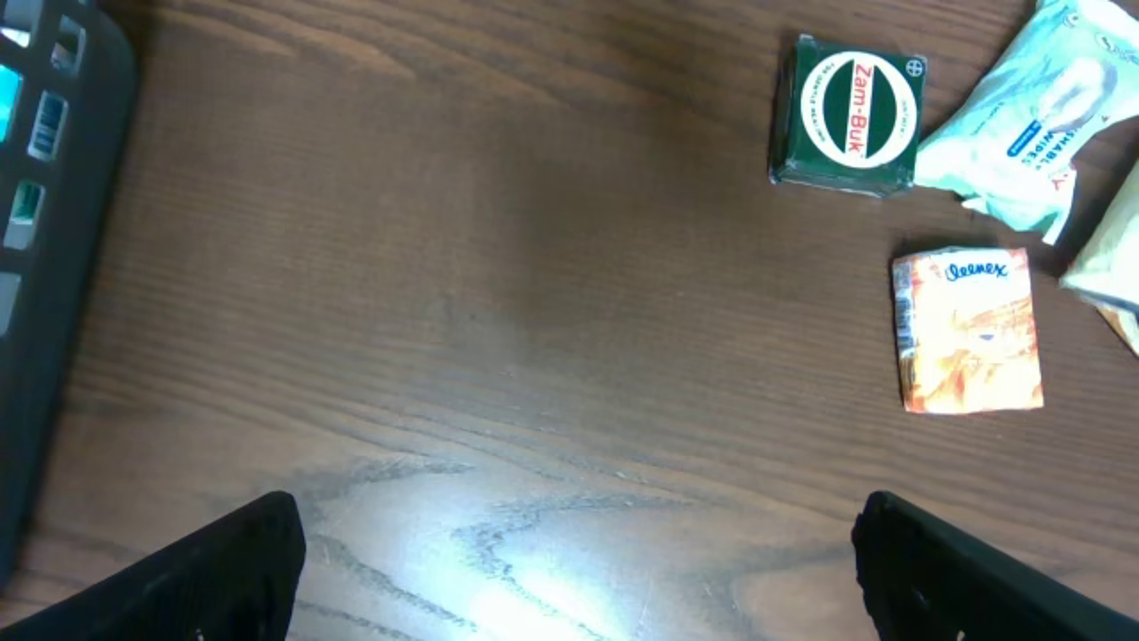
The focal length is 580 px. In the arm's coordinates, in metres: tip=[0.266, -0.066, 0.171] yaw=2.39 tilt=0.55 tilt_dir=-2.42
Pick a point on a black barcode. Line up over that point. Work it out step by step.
Black barcode: at (45, 134)
Spot straight below the gripper: (550, 426)
Offset right in the picture: about -0.202 m
Offset up in the picture: about 0.116 m
Picture right, in the arm's axes = (cos(yaw), sin(yaw)) = (cos(2.39), sin(2.39)) = (-0.731, 0.683)
Picture up, in the arm's axes = (-sin(yaw), cos(yaw)) = (-0.683, -0.731)
Move = offset right * picture right + offset up * picture up = -0.202 * (-0.731, 0.683) + 0.116 * (-0.683, -0.731) = (0.068, -0.223) m
Goal = tip + move = (0.266, -0.066) + (0.068, -0.223) = (0.334, -0.289) m
Length of the move = sqrt(0.068^2 + (-0.223)^2) = 0.233 m
Lined up to begin with (within 0.02 m)? 0.233 >= 0.02, so no
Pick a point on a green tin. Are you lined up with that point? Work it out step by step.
Green tin: at (848, 104)
Spot straight below the gripper: (550, 426)
Offset right in the picture: about 0.135 m
Offset up in the picture: about 0.150 m
Picture right, in the arm's axes = (cos(yaw), sin(yaw)) = (cos(2.39), sin(2.39)) = (-0.731, 0.683)
Picture up, in the arm's axes = (-sin(yaw), cos(yaw)) = (-0.683, -0.731)
Move = offset right * picture right + offset up * picture up = 0.135 * (-0.731, 0.683) + 0.150 * (-0.683, -0.731) = (-0.201, -0.017) m
Goal = tip + move = (0.266, -0.066) + (-0.201, -0.017) = (0.065, -0.083) m
Length of the move = sqrt((-0.201)^2 + (-0.017)^2) = 0.202 m
Lined up (within 0.02 m)? 0.202 >= 0.02, so no
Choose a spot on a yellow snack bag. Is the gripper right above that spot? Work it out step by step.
Yellow snack bag: at (963, 287)
Spot straight below the gripper: (550, 426)
Offset right in the picture: about 0.184 m
Offset up in the picture: about 0.065 m
Picture right, in the arm's axes = (cos(yaw), sin(yaw)) = (cos(2.39), sin(2.39)) = (-0.731, 0.683)
Picture up, in the arm's axes = (-sin(yaw), cos(yaw)) = (-0.683, -0.731)
Move = offset right * picture right + offset up * picture up = 0.184 * (-0.731, 0.683) + 0.065 * (-0.683, -0.731) = (-0.179, 0.078) m
Goal = tip + move = (0.266, -0.066) + (-0.179, 0.078) = (0.087, 0.012) m
Length of the move = sqrt((-0.179)^2 + 0.078^2) = 0.195 m
Lined up (within 0.02 m)? 0.195 >= 0.02, so no
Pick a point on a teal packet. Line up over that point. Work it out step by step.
Teal packet: at (1058, 89)
Spot straight below the gripper: (550, 426)
Offset right in the picture: about 0.231 m
Offset up in the picture: about 0.157 m
Picture right, in the arm's axes = (cos(yaw), sin(yaw)) = (cos(2.39), sin(2.39)) = (-0.731, 0.683)
Picture up, in the arm's axes = (-sin(yaw), cos(yaw)) = (-0.683, -0.731)
Move = offset right * picture right + offset up * picture up = 0.231 * (-0.731, 0.683) + 0.157 * (-0.683, -0.731) = (-0.276, 0.043) m
Goal = tip + move = (0.266, -0.066) + (-0.276, 0.043) = (-0.010, -0.023) m
Length of the move = sqrt((-0.276)^2 + 0.043^2) = 0.279 m
Lined up to begin with (within 0.02 m)? 0.279 >= 0.02, so no
